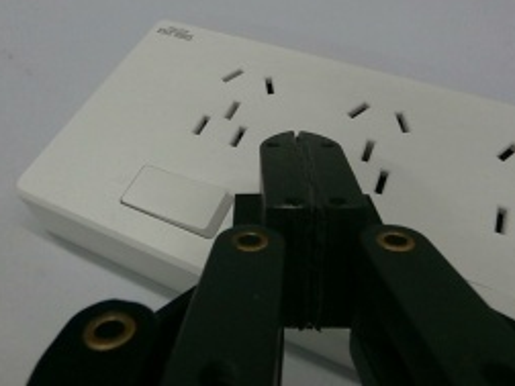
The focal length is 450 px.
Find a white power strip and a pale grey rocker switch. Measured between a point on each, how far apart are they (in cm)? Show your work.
White power strip: pixel (397, 150), depth: about 12.7 cm
Pale grey rocker switch: pixel (174, 201), depth: about 12.0 cm
Gap across the image: about 6.4 cm
Depth gap = 12.7 - 12.0 = 0.7 cm
Straight-line distance = sqrt(gap across the image^2 + depth gap^2) = sqrt(6.4^2 + 0.7^2) = 6.4 cm
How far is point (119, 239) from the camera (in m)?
0.118
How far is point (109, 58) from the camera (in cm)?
19.7
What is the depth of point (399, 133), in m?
0.131
